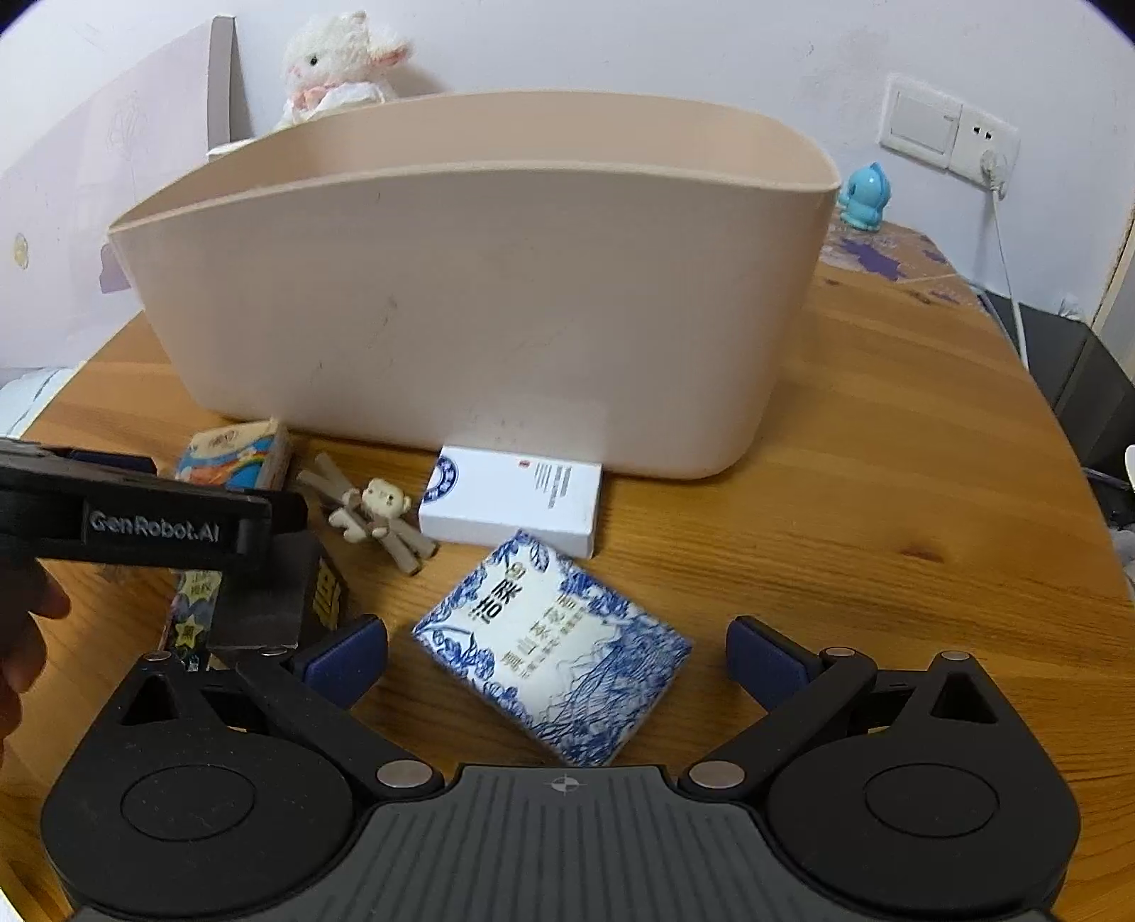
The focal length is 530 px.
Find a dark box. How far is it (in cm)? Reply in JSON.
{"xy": [284, 596], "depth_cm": 13.3}
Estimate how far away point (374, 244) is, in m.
0.126
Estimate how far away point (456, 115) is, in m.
0.259
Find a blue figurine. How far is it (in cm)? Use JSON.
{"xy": [861, 196], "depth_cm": 40.2}
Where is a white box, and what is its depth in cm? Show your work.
Location: (511, 496)
Edge pixels: (424, 491), (598, 512)
Size in pixels = √((598 − 424)² + (512 − 491)²) = 175 px
True size ≈ 6.1 cm
Distance from the camera = focal length × true size / size in pixels = 530 × 6.1 / 175 = 18.5 cm
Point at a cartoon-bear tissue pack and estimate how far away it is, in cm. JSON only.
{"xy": [235, 454], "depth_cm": 18.6}
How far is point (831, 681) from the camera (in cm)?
7.8
